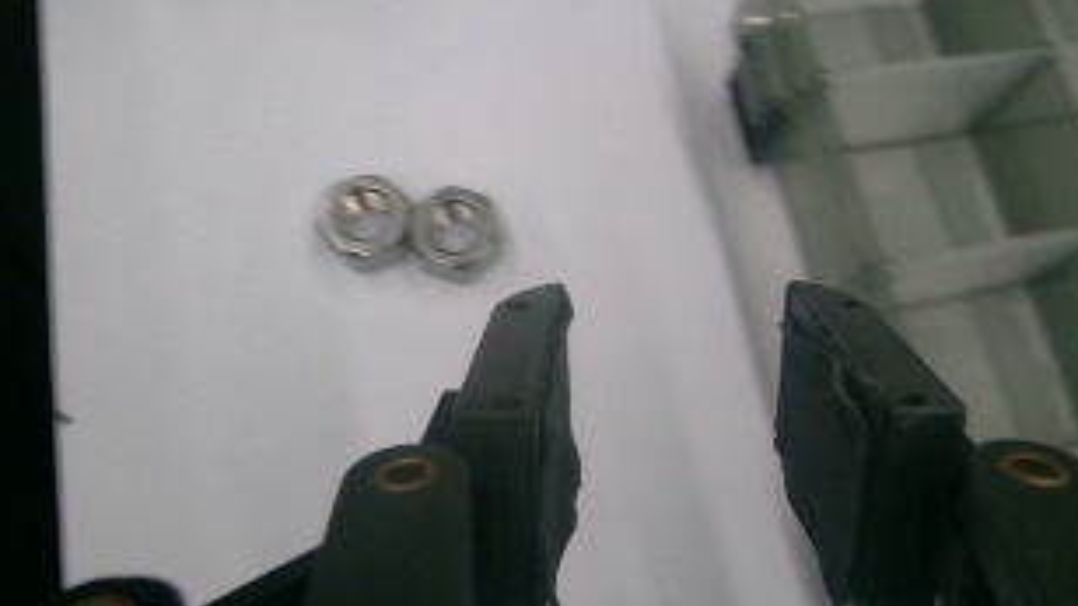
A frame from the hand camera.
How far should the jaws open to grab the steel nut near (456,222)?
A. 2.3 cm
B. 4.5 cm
A. 2.3 cm
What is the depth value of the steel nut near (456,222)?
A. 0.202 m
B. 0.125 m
A. 0.202 m
